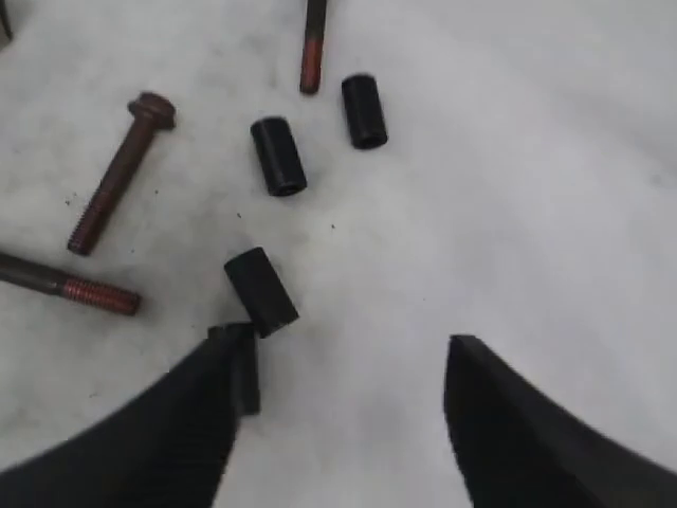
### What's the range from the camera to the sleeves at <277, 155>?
0.228 m

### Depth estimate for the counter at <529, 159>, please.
0.282 m

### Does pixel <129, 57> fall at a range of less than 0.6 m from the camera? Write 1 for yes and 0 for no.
1

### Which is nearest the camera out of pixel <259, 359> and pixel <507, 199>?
pixel <259, 359>

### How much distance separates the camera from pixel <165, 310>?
0.209 m

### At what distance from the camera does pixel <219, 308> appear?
0.215 m

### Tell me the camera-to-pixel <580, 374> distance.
0.253 m

